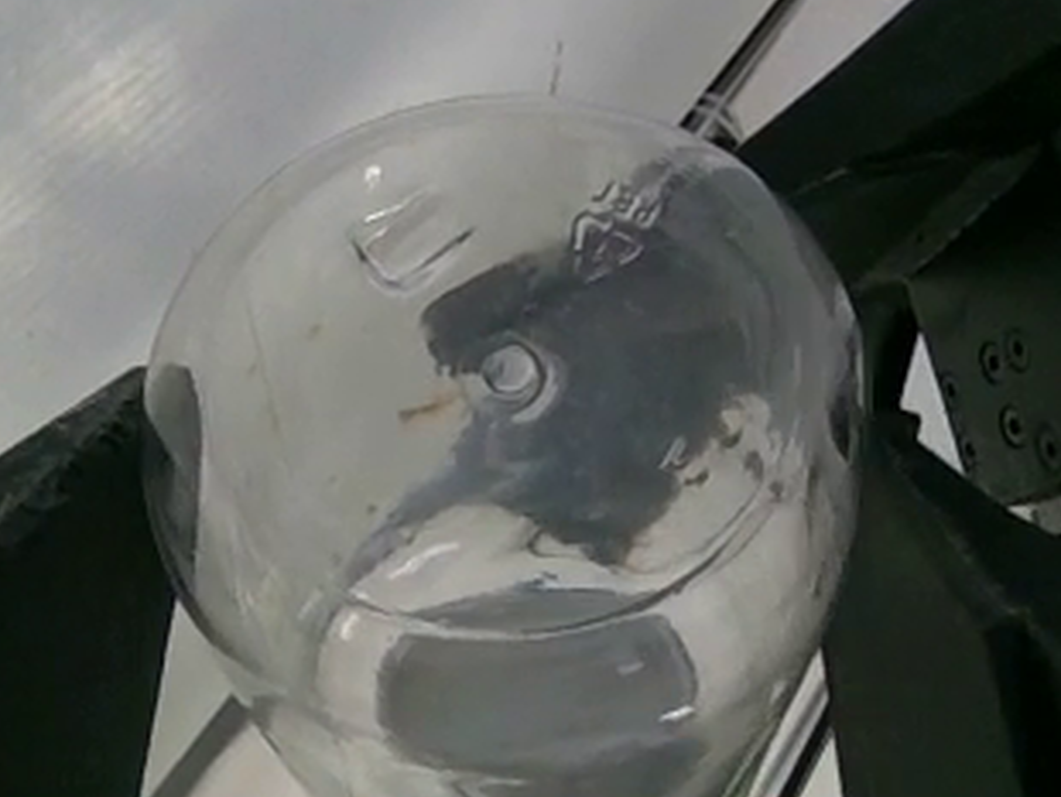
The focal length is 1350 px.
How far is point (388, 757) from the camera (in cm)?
12.0
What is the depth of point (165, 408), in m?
0.130
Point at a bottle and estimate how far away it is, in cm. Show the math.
Pixel: (504, 391)
Endpoints: (234, 682), (843, 295)
Apparent size = sqrt((843 - 234)^2 + (682 - 295)^2) = 722 px
Physical size ≈ 7.1 cm
Distance from the camera = focal length * physical size / apparent size = 1350 * 7.1 / 722 = 13.3 cm
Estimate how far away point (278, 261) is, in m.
0.138
